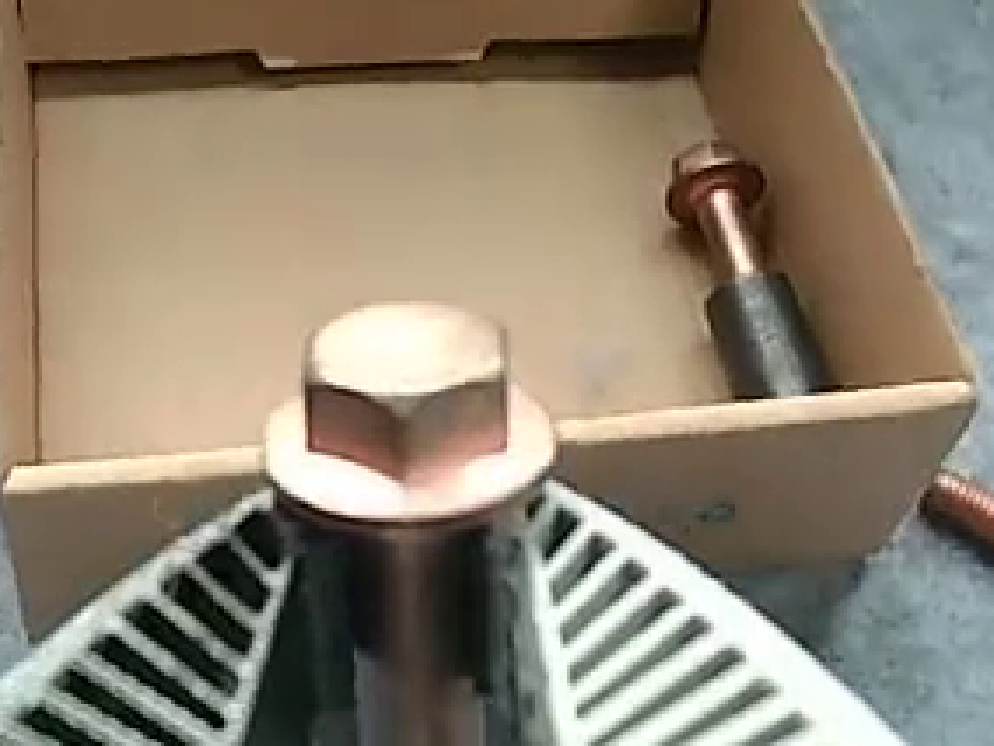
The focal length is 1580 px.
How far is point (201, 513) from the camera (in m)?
0.234
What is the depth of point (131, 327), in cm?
30.2
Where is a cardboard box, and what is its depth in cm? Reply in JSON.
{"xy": [313, 68], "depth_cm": 34.9}
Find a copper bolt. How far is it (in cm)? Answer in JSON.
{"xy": [719, 183], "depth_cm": 32.0}
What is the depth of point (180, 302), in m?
0.306
